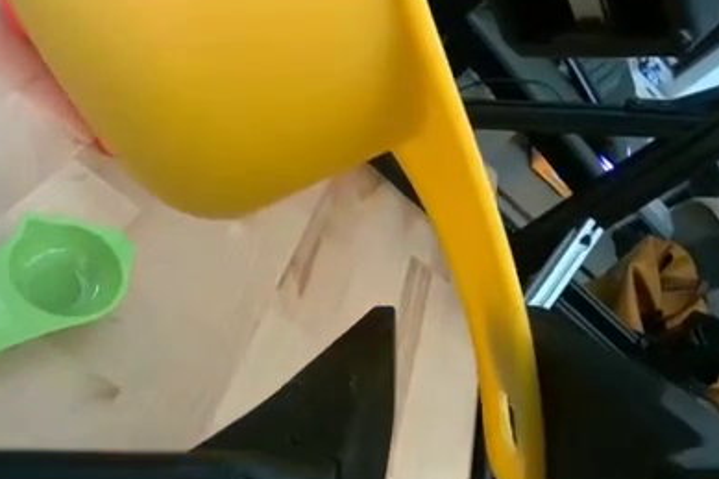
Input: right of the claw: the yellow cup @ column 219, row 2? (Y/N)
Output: N
